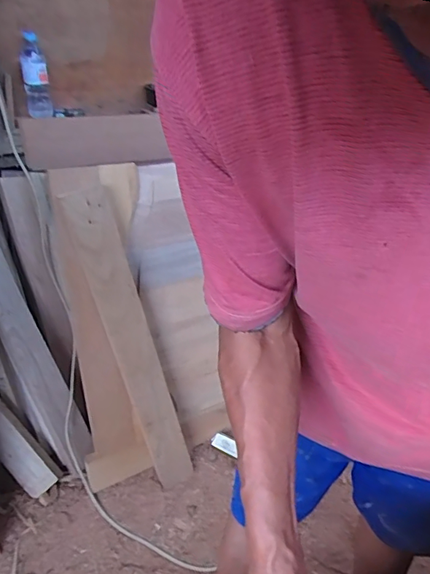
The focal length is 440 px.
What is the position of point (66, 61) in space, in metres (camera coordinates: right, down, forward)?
(-0.380, -0.578, 1.118)

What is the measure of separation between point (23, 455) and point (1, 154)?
2.625 feet

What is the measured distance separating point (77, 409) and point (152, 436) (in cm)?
27.5

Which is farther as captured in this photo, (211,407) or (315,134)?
(211,407)

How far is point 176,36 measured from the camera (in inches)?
9.13

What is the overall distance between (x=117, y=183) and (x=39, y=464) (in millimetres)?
819

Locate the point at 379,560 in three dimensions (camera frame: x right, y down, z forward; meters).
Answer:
(0.304, 0.506, 0.809)

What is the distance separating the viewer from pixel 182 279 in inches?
43.49

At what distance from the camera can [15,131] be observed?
3.601 feet

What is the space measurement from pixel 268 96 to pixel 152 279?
0.81 meters

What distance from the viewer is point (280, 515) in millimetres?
373

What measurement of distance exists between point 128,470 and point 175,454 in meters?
0.13

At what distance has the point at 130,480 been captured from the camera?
1.17 m

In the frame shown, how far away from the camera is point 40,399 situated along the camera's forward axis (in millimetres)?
1167

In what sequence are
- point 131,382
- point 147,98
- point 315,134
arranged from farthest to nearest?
point 147,98 → point 131,382 → point 315,134

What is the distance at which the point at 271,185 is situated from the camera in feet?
0.90

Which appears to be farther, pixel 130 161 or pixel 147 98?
pixel 147 98

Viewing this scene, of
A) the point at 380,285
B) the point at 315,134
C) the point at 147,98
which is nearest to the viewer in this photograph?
the point at 315,134

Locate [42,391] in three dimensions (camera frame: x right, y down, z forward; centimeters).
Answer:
(-46.5, 28.2, 117.5)

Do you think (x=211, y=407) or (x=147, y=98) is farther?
(x=147, y=98)

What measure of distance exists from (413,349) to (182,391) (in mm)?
913

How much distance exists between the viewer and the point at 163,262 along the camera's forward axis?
103.9cm

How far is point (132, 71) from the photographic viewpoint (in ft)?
4.14
